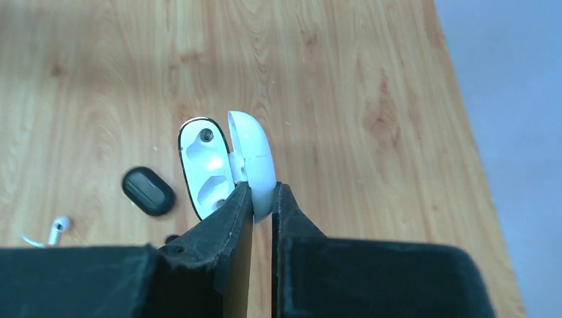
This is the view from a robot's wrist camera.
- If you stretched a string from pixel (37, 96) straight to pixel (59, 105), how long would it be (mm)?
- About 29 mm
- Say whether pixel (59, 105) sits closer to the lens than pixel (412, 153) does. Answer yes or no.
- Yes
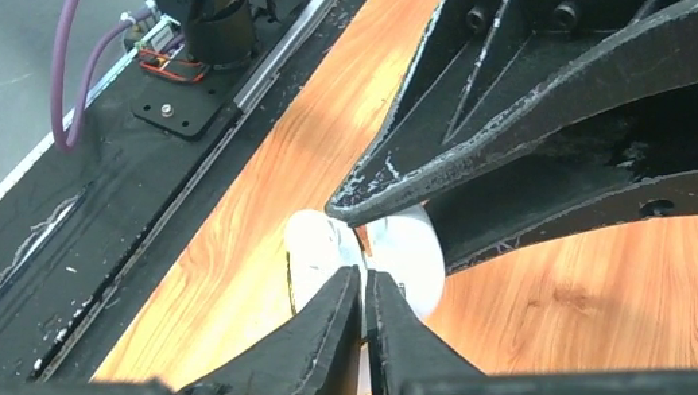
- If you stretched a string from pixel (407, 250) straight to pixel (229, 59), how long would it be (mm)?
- About 421 mm
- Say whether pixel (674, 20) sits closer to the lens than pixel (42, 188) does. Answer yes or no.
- Yes
